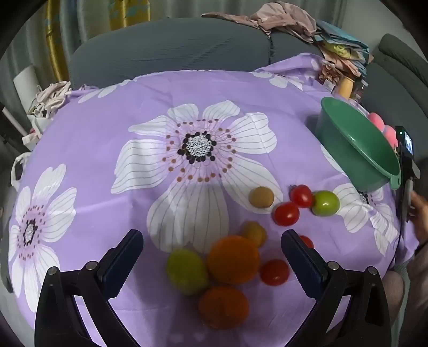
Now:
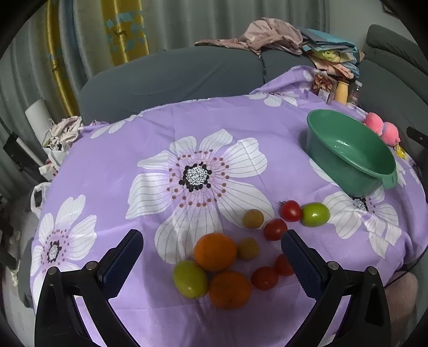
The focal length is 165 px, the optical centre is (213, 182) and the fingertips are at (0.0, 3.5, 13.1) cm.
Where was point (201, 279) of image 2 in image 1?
[199, 271]
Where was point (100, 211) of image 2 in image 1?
[83, 184]
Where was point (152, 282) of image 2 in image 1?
[143, 272]
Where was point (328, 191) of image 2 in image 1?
[339, 181]
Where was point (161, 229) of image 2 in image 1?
[155, 208]
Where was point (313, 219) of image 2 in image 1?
[324, 208]
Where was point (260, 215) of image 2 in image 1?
[270, 195]
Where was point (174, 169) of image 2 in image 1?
[172, 136]
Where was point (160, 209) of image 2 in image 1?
[153, 182]
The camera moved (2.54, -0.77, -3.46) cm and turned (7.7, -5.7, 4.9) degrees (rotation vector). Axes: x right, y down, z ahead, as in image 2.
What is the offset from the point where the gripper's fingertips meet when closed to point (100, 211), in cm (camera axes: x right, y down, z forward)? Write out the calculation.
Same point in image 1: (83, 184)
Lens distortion: too large to triangulate
Depth: about 23.6 cm
Right of the camera: about -19.6 cm
Down from the camera: about 5.0 cm
From the fingertips = (right, down, depth) - fingertips = (-19.6, 5.0, 23.6) - (0.0, 3.5, 13.1) = (-19.6, 1.5, 10.5) cm
Between the fingers? no
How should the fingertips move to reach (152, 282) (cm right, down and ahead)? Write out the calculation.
Same point in image 1: (143, 272)
Lens distortion: too large to triangulate
Depth: about 15.3 cm
Right of the camera: about -6.8 cm
Down from the camera: about 11.2 cm
From the fingertips = (right, down, depth) - fingertips = (-6.8, 11.2, 15.3) - (0.0, 3.5, 13.1) = (-6.8, 7.7, 2.2) cm
Between the fingers? no
